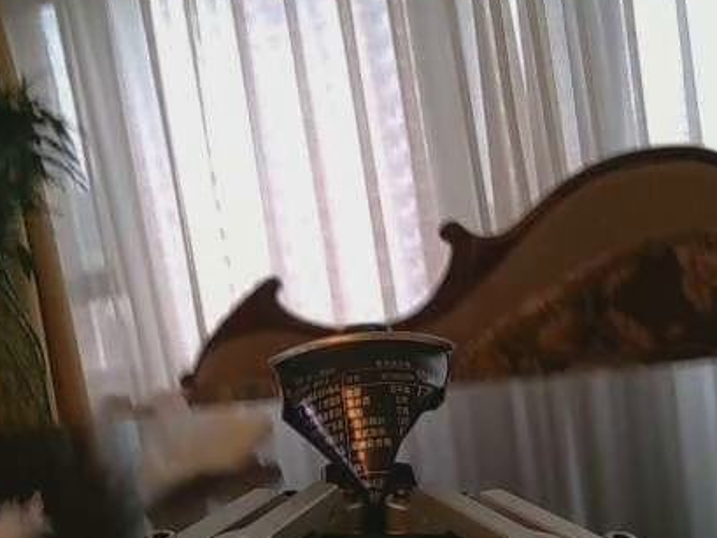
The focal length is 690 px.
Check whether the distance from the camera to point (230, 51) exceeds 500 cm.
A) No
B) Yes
A
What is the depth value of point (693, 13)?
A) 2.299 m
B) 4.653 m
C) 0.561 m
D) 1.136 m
A
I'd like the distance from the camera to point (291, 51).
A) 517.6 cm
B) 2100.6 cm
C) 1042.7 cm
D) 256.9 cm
D
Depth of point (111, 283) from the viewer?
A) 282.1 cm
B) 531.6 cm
A
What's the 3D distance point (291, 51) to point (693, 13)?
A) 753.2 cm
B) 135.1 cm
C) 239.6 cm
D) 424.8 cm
B
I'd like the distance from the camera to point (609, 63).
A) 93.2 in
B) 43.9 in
A
